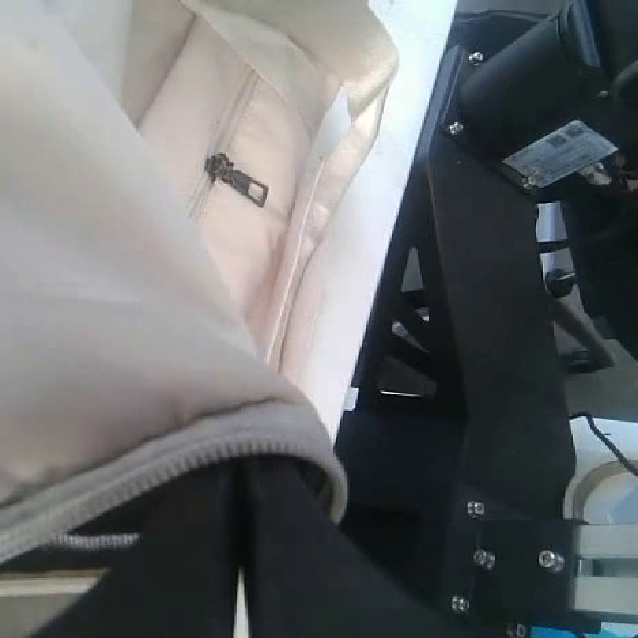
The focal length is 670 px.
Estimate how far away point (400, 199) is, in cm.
44.1
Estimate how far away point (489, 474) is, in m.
0.533
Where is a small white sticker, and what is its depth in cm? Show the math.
Pixel: (548, 147)
Opposite edges: (513, 180), (599, 133)
Apparent size = √((599 − 513)² + (180 − 133)²) = 98 px
True size ≈ 6.5 cm
Depth = focal length × true size ÷ apparent size = 670 × 6.5 ÷ 98 = 44.4 cm
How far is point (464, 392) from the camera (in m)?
0.527
